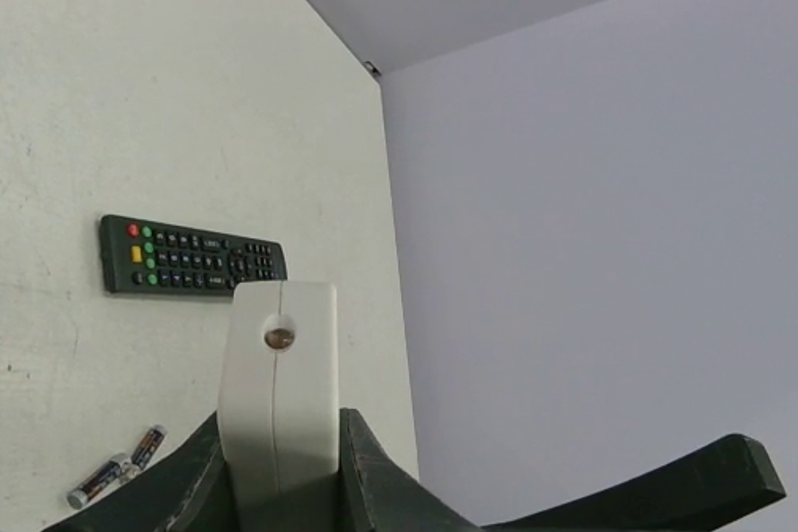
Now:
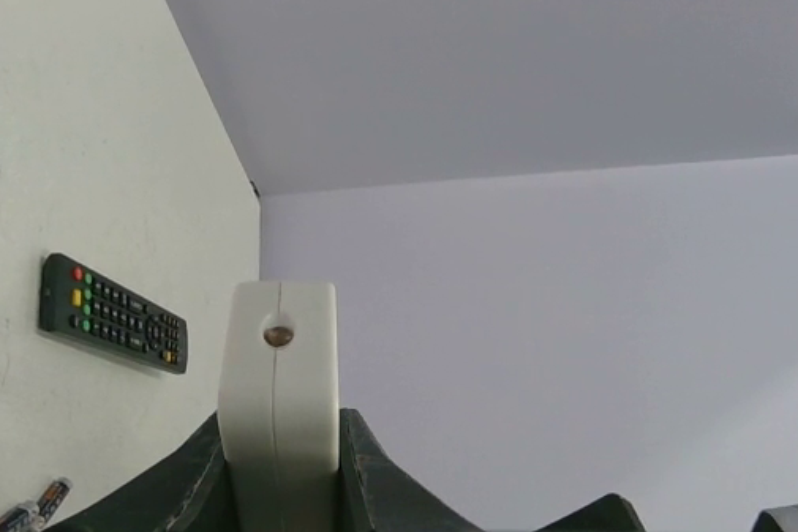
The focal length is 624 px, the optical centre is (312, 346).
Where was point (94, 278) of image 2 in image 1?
[153, 230]
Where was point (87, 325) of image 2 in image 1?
[154, 279]
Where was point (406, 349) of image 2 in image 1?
[562, 220]
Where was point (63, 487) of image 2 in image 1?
[158, 434]
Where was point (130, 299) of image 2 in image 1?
[203, 239]
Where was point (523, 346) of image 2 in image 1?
[711, 194]
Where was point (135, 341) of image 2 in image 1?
[215, 280]
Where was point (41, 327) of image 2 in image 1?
[107, 290]
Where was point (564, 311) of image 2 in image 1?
[769, 140]
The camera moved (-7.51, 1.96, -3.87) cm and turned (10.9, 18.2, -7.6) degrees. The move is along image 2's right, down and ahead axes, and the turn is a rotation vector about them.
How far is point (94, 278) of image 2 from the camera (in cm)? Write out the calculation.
Match in image 1: (153, 230)
Lens distortion: small
Without the rotation = (153, 230) rotated by (-10.9, -18.2, 7.6) degrees = (-67, 306)
Shift in x = -67 - 94 = -161 px
Pixels from centre = -67 - 312 = -379 px
Depth = (focal length · move right - pixels from centre · move ahead) / shift = (624 · (-7.51) - (-379) · (-3.87)) / (-161) = (-4686.24 - 1466.73) / (-161) = -6152.97 / (-161) = 38.2 cm
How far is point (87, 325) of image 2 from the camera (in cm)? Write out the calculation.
Match in image 1: (154, 279)
Lens distortion: small
Without the rotation = (154, 279) rotated by (-10.9, -18.2, 7.6) degrees = (-78, 360)
Shift in x = -78 - 87 = -165 px
Pixels from centre = -78 - 312 = -390 px
Depth = (focal length · move right - pixels from centre · move ahead) / shift = (624 · (-7.51) - (-390) · (-3.87)) / (-165) = (-4686.24 - 1509.3) / (-165) = -6195.54 / (-165) = 37.5 cm
